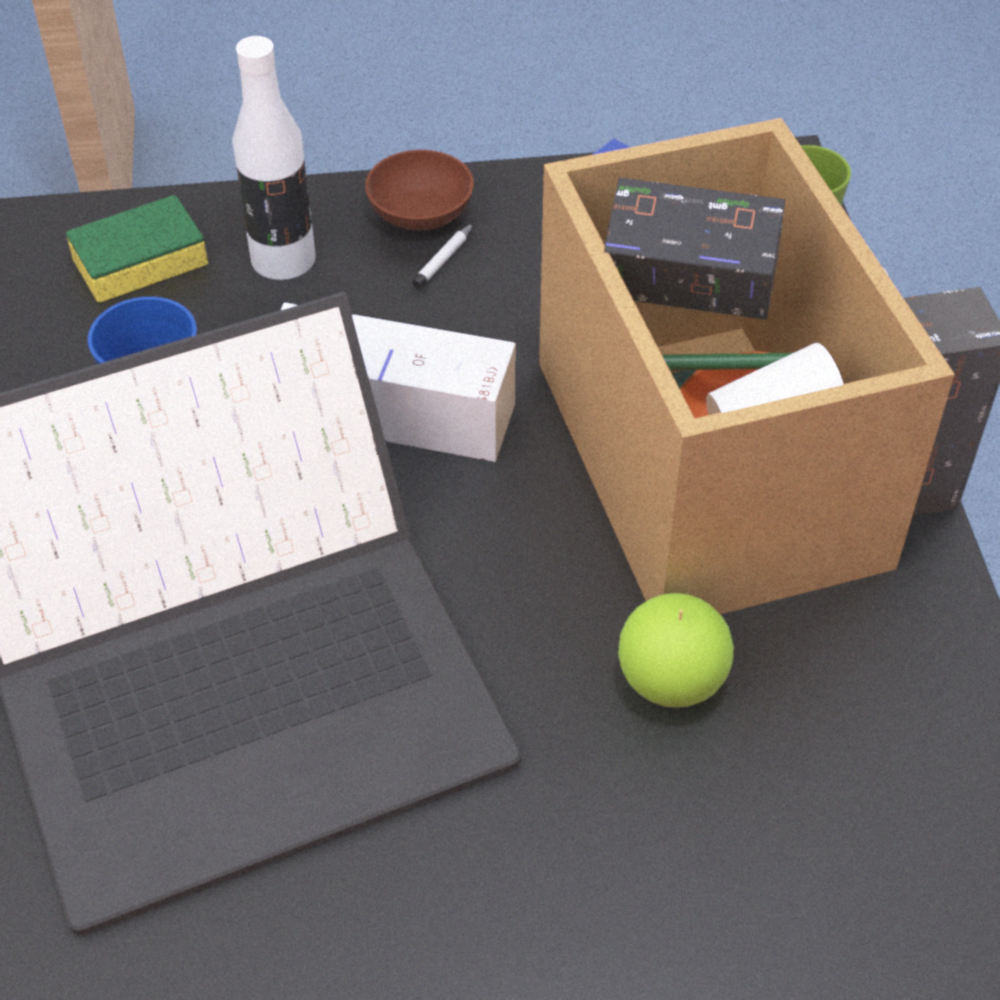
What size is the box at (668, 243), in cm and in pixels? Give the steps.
Actual size ~ 12.6 cm
Edge pixels: (607, 235), (777, 259)
Size in the image = sqrt((777 - 607)**2 + (259 - 235)**2) = 172 px
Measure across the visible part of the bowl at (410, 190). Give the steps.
Actual size ~ 10.1 cm
Edge pixels: (366, 190), (472, 190)
Size in the image = 472 - 366 = 106 px
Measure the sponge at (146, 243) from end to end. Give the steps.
Actual size ~ 11.3 cm
Edge pixels: (78, 268), (196, 226)
Size in the image = sqrt((196 - 78)**2 + (268 - 226)**2) = 125 px
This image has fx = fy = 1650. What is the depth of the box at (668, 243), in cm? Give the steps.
Distance from the camera = focal length * actual size / size in the image = 1650 * 12.6 / 172 = 120.9 cm
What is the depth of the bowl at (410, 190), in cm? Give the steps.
Distance from the camera = focal length * actual size / size in the image = 1650 * 10.1 / 106 = 157.2 cm
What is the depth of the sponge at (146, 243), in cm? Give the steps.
Distance from the camera = focal length * actual size / size in the image = 1650 * 11.3 / 125 = 149.2 cm
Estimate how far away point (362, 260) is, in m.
1.538
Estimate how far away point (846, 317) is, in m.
1.252
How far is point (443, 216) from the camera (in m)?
1.529
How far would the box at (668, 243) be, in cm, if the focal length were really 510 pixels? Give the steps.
Distance from the camera = focal length * actual size / size in the image = 510 * 12.6 / 172 = 37.4 cm
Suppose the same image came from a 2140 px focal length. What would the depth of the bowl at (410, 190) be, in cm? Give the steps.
Distance from the camera = focal length * actual size / size in the image = 2140 * 10.1 / 106 = 203.9 cm
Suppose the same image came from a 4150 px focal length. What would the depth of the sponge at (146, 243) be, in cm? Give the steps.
Distance from the camera = focal length * actual size / size in the image = 4150 * 11.3 / 125 = 375.2 cm
